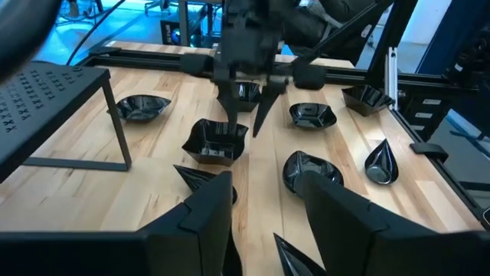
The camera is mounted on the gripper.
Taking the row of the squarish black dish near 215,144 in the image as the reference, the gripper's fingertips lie below it.
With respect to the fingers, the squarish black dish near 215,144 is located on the left.
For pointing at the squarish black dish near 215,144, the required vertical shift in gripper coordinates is down.
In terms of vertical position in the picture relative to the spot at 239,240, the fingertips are further up.
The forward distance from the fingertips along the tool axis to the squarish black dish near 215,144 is 0.281 m.
